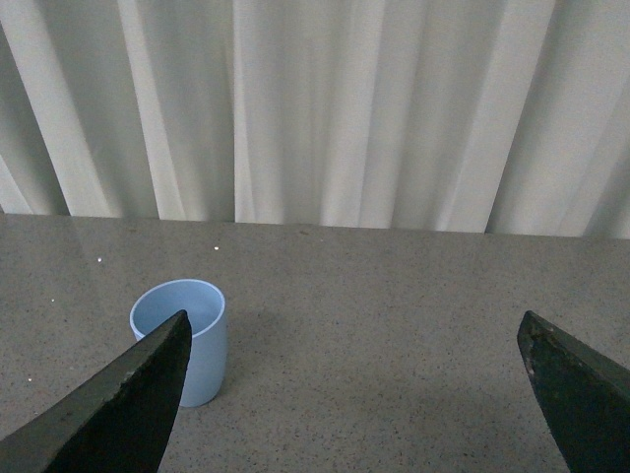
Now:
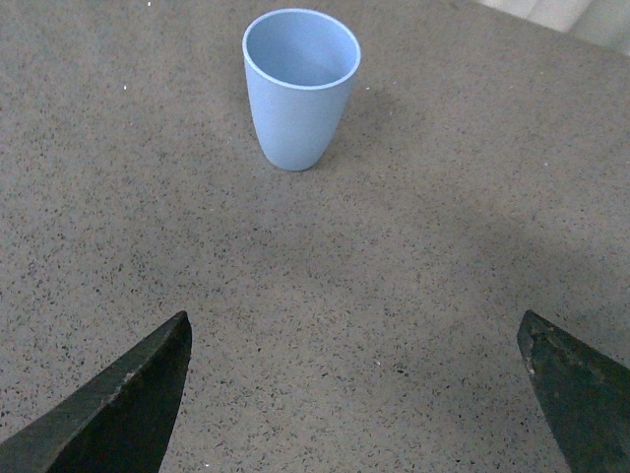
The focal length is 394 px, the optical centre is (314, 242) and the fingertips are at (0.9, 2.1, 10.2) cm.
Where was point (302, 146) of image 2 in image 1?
[201, 382]
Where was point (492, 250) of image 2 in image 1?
[390, 415]
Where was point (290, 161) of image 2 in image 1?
[194, 398]
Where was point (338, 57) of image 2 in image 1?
[211, 303]
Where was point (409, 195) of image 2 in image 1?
[307, 391]
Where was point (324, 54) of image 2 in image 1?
[201, 305]
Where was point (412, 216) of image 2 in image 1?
[314, 409]
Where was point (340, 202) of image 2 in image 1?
[247, 420]
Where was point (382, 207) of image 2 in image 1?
[286, 411]
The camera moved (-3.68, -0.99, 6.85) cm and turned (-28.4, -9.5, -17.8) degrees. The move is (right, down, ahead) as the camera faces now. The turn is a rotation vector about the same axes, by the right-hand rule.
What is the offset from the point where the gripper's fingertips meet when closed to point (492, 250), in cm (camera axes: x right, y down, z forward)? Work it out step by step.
Same point in image 1: (390, 415)
Lens distortion: small
Without the rotation = (390, 415) rotated by (28.4, 9.5, 17.8) degrees = (425, 238)
Disparity in x = 425 - 492 = -67 px
Pixels from centre = 425 - 314 = 111 px
Depth = (focal length * move right - pixels from centre * move ahead) / disparity = (394 * (-3.68) - 111 * 6.85) / (-67) = (-1449.92 - 760.35) / (-67) = -2210.27 / (-67) = 33.0 cm
Right of the camera = (x - centre x) * depth / focal length = (492 - 314) * 33.0 / 394 = 14.9 cm
Down from the camera = (y - centre y) * depth / focal length = (250 - 242) * 33.0 / 394 = 0.7 cm
Offset = (right, down, depth) - fingertips = (14.9, 0.7, 33.0) - (0.9, 2.1, 10.2) = (14.0, -1.4, 22.8) cm
Between the fingers? no
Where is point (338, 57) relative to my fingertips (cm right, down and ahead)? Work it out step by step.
Same point in image 1: (211, 303)
Lens distortion: small
Without the rotation = (211, 303) rotated by (28.4, 9.5, 17.8) degrees = (292, 79)
Disparity in x = 292 - 338 = -46 px
Pixels from centre = 292 - 314 = -22 px
Depth = (focal length * move right - pixels from centre * move ahead) / disparity = (394 * (-3.68) - (-22) * 6.85) / (-46) = (-1449.92 - (-150.7)) / (-46) = -1299.22 / (-46) = 28.2 cm
Right of the camera = (x - centre x) * depth / focal length = (338 - 314) * 28.2 / 394 = 1.7 cm
Down from the camera = (y - centre y) * depth / focal length = (57 - 242) * 28.2 / 394 = -13.2 cm
Offset = (right, down, depth) - fingertips = (1.7, -13.2, 28.2) - (0.9, 2.1, 10.2) = (0.8, -15.3, 18.0) cm
Between the fingers? no
